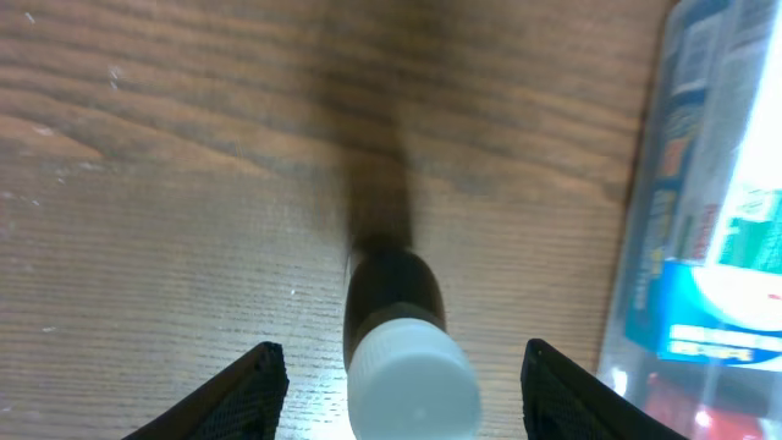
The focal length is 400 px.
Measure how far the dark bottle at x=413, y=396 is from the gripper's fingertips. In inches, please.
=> approx. 0.5 inches
